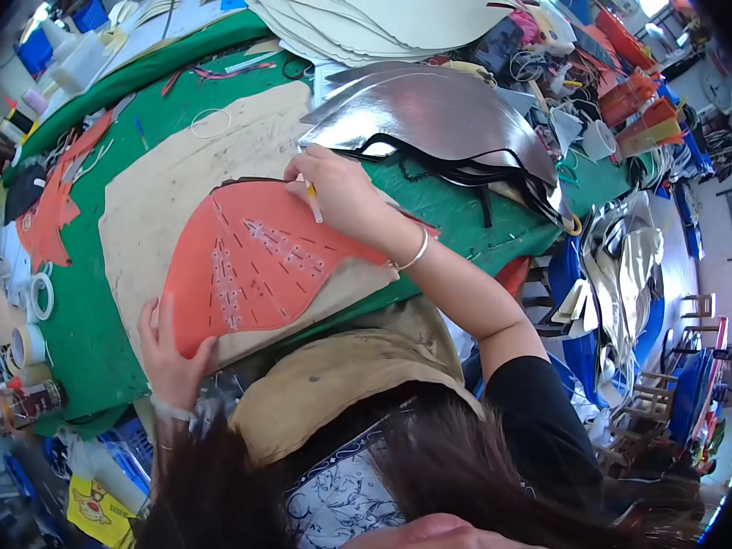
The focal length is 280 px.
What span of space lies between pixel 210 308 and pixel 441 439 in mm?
297

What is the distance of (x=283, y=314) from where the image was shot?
1.109 ft

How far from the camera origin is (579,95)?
0.469 m

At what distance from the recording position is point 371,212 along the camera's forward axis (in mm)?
246

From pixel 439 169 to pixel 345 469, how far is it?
38.4cm

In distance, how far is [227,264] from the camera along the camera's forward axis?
311 mm

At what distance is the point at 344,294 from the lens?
353mm

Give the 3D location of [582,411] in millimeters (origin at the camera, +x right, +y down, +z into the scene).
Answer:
(1165, 720, 1025)

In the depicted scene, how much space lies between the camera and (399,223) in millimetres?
255

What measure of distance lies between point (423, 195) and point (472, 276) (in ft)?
0.600

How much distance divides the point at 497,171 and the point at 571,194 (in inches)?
9.64

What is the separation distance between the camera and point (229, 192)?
0.289 m

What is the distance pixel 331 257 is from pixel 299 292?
5.8 cm

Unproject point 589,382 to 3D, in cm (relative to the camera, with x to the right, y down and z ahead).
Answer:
(53.7, 25.6, 47.6)

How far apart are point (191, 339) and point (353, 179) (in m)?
0.265

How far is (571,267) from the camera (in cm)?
49.7

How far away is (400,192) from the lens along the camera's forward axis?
40.7 cm

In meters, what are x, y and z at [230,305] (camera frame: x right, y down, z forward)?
(-0.169, 0.039, 0.321)
